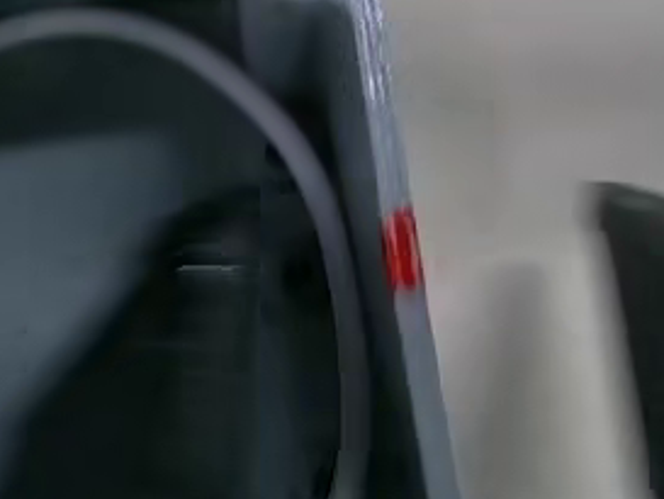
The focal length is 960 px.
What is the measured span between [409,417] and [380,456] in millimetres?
20

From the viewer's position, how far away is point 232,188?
0.341ft

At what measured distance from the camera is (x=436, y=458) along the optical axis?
7.7 centimetres

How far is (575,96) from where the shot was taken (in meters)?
0.116

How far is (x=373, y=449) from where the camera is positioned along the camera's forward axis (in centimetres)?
9.7

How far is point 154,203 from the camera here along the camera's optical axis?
0.349 feet

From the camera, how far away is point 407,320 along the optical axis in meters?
0.076

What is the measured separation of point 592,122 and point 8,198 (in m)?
0.069

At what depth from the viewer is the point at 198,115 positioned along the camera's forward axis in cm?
10.6

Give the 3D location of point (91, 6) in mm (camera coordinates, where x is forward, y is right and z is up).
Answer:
(106, -27, 27)

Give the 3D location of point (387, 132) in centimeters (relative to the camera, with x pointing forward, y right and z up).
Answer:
(7.8, 0.5, 1.0)

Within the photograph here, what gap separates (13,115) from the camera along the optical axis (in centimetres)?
10.8

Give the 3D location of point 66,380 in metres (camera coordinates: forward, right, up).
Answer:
(0.075, -0.020, -0.010)

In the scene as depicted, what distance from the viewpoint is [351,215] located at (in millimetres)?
94
